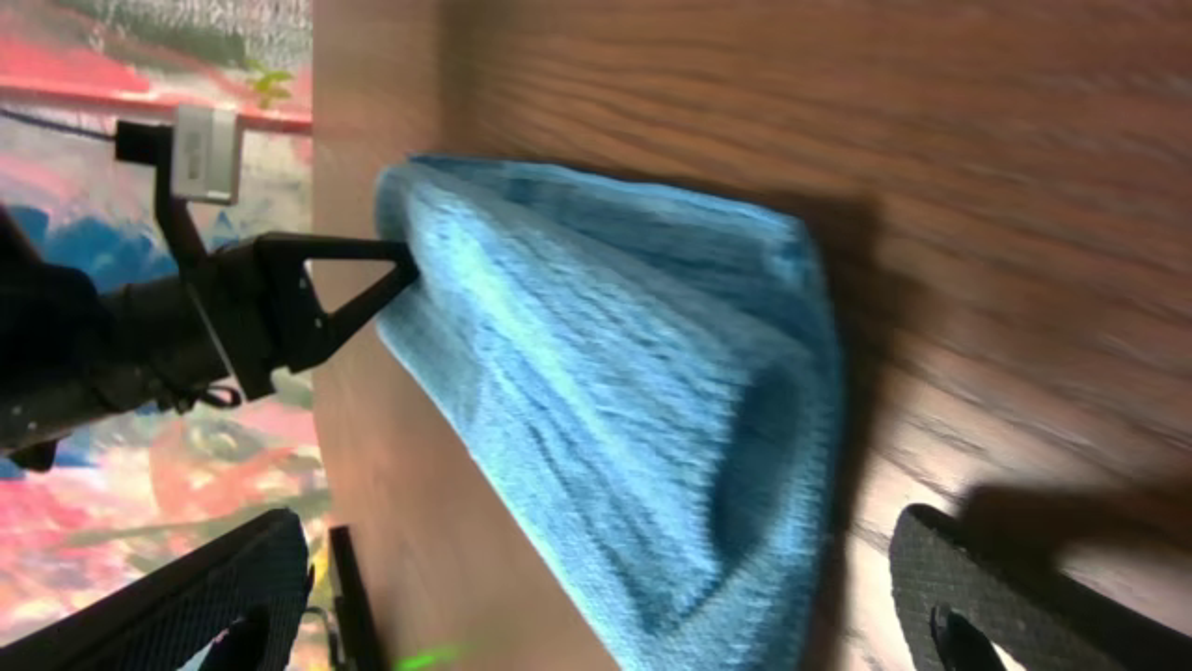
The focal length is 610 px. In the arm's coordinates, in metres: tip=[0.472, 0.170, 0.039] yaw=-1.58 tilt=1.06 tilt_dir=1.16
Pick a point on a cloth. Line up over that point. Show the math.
Cloth: at (609, 334)
Where the gripper would land: (762, 509)
Gap right in the image: about -0.032 m
Gap up in the image: about 0.032 m
Image right, in the arm's axes = (cos(yaw), sin(yaw)) = (cos(-1.58), sin(-1.58)) = (-0.009, -1.000)
Image up, in the arm's axes = (-sin(yaw), cos(yaw)) = (1.000, -0.009)
Move = gap right * image right + gap up * image up = -0.032 * (-0.009, -1.000) + 0.032 * (1.000, -0.009) = (0.032, 0.032) m
New position = tip + move = (0.472, 0.170) + (0.032, 0.032) = (0.504, 0.202) m
Length of the move = sqrt(0.032^2 + 0.032^2) = 0.045 m
Lined up before moving (within 0.02 m)? 0.045 >= 0.02, so no
